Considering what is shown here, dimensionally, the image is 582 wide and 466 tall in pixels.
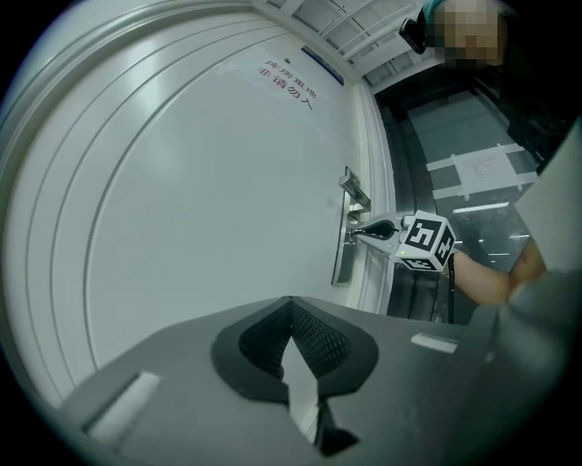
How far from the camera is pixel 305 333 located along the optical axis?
82 mm

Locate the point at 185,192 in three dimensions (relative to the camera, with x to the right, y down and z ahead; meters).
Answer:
(-0.148, -0.051, 0.158)

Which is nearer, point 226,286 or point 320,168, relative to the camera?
point 226,286

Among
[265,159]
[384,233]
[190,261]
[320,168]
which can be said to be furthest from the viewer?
[320,168]

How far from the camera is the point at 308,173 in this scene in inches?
11.26

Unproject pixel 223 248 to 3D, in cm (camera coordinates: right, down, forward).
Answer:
(-9.9, 2.7, 18.5)

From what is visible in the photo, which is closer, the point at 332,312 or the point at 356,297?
the point at 332,312

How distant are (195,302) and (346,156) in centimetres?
51.3

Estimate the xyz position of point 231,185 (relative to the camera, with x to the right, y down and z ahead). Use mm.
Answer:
(-93, -68, 196)

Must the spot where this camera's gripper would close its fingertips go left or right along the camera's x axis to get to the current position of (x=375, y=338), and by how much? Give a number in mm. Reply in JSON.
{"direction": "right", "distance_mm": 32}

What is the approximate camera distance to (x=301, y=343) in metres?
0.09

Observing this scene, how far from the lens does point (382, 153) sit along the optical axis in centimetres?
46.8

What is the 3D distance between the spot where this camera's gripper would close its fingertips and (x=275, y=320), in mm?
35

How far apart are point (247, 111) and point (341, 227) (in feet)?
1.09

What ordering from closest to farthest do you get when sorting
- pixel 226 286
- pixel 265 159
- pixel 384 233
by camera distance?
pixel 226 286 < pixel 265 159 < pixel 384 233

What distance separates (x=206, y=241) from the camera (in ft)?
0.57

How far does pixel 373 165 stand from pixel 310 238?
38.9 cm

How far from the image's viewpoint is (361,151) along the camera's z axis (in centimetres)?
45.0

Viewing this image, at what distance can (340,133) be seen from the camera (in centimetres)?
38.6

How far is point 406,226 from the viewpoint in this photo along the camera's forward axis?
207 mm

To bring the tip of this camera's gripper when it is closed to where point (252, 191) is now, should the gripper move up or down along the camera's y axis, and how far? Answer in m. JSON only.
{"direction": "up", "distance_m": 0.115}

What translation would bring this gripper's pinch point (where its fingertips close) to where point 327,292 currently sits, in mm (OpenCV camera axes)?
(76, 92, 183)

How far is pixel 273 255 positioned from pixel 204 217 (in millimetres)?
123

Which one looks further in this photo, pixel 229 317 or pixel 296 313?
pixel 296 313

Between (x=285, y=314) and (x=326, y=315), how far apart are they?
0.113ft

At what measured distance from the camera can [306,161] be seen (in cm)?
28.7

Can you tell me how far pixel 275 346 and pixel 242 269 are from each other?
0.14 metres
